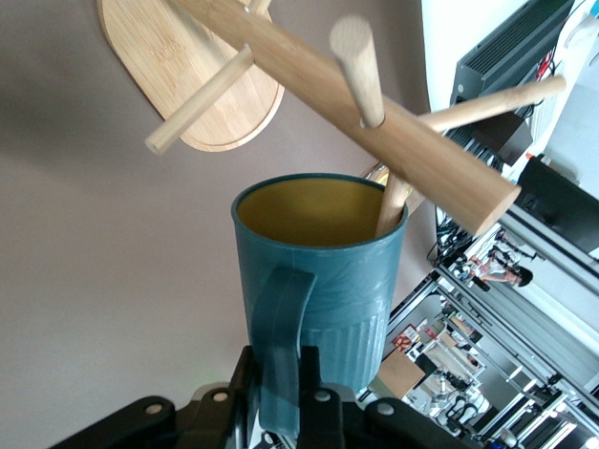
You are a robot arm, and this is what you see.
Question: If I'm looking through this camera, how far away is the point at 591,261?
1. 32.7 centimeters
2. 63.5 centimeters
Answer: 2.

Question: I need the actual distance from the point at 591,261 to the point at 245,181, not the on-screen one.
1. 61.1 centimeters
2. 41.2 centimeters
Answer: 1.

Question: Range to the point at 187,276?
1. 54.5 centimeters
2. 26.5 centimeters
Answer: 1.

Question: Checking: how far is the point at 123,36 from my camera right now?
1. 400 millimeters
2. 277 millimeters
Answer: 2.

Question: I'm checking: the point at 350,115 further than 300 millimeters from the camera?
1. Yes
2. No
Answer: 2.

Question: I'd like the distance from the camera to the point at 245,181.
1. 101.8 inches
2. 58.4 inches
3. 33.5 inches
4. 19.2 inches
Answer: 4.

